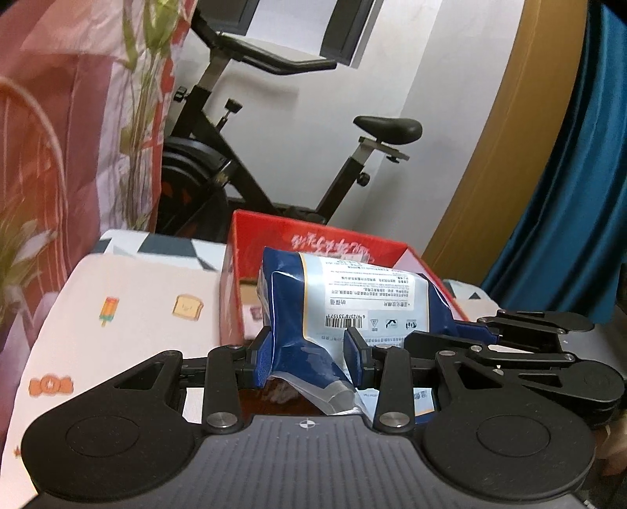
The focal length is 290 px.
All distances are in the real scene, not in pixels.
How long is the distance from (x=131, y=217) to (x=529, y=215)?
49.03 inches

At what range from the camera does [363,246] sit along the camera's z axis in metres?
0.461

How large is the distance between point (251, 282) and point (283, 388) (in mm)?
213

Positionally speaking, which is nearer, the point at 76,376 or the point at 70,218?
the point at 76,376

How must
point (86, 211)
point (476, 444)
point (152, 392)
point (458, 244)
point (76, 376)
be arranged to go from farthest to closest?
point (458, 244) > point (86, 211) > point (76, 376) > point (152, 392) > point (476, 444)

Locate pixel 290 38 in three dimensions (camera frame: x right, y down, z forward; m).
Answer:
(-0.076, -0.954, 0.967)

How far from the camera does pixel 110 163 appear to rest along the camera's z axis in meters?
0.405

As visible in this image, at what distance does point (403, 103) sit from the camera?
1107 mm

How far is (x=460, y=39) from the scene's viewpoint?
2.451 feet

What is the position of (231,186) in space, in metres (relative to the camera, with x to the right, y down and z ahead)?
(-0.263, -0.264, 0.961)

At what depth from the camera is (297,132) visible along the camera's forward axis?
43.66 inches

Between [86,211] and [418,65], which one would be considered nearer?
[86,211]

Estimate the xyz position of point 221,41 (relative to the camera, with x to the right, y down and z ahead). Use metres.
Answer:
(-0.204, -0.527, 0.523)

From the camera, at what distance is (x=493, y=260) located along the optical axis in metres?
0.928

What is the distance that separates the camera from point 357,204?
4.493 feet

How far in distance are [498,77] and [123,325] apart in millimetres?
1074

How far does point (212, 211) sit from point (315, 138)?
1.752 feet

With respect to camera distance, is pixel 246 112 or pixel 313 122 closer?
pixel 246 112

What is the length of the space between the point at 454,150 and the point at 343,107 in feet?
1.660

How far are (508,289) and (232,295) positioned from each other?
3.392 ft

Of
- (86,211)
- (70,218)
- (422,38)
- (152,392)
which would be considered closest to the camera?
(152,392)

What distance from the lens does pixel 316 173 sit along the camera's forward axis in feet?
4.022

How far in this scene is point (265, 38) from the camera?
94.5 centimetres
